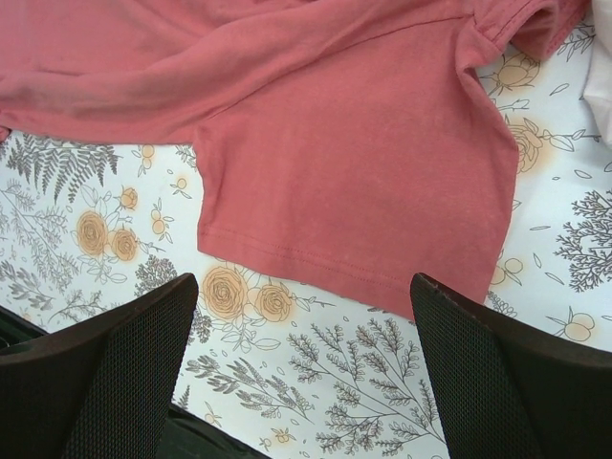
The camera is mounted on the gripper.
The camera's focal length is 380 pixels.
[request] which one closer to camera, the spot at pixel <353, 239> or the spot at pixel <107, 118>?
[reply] the spot at pixel <353, 239>
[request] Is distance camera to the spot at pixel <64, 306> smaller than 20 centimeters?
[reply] no
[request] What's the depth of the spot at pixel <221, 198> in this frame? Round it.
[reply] 27 centimeters
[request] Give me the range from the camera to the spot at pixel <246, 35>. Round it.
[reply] 23 centimeters
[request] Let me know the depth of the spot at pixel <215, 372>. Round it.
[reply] 29 centimeters
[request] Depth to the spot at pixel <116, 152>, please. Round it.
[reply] 31 centimeters
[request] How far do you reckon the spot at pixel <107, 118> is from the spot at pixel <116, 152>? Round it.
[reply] 3 centimeters
